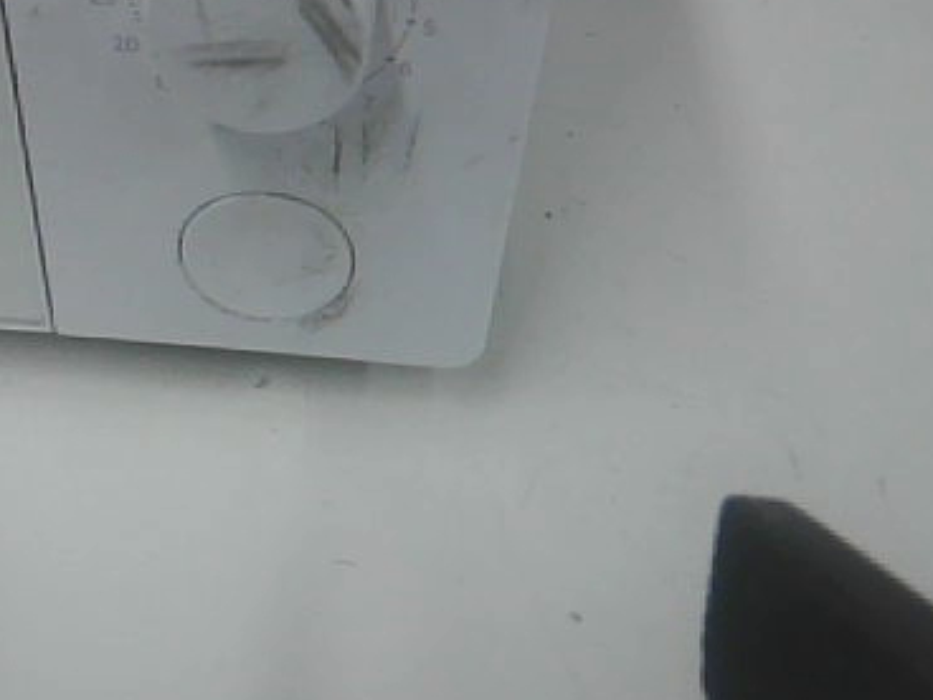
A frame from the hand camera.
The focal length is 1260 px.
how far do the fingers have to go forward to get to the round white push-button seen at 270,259 13.7 cm more.
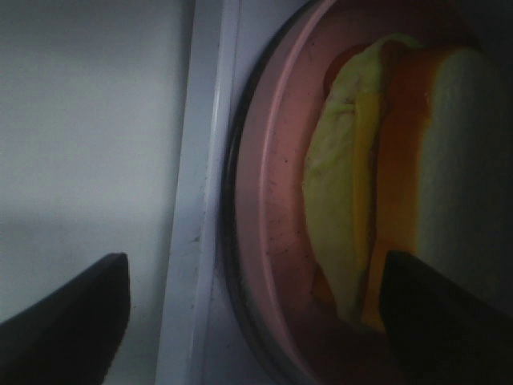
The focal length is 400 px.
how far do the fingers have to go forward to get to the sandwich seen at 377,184 7.2 cm more.
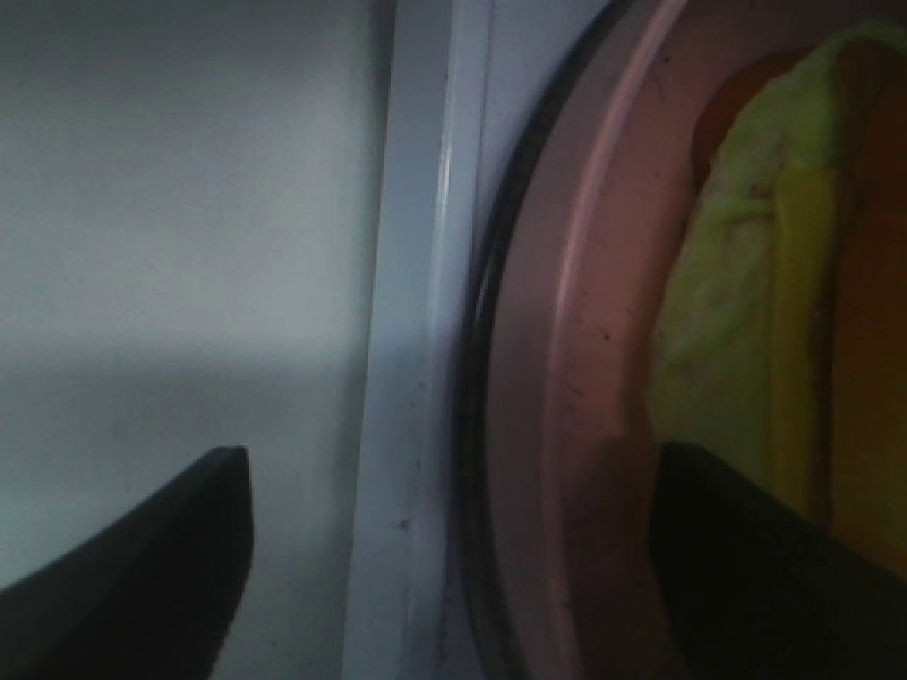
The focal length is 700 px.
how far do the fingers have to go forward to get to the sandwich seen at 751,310 2.3 cm more.
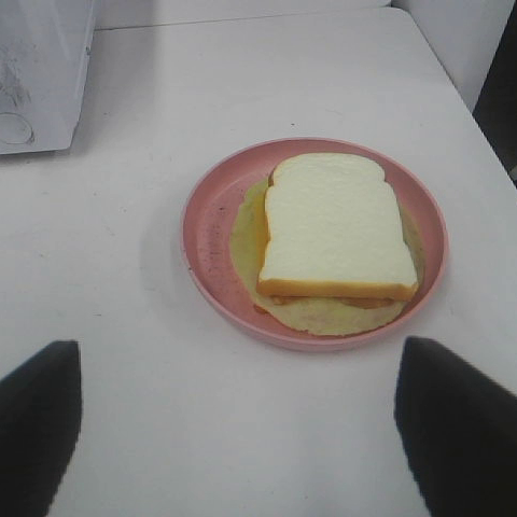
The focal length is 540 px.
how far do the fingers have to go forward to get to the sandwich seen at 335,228 26.8 cm more.
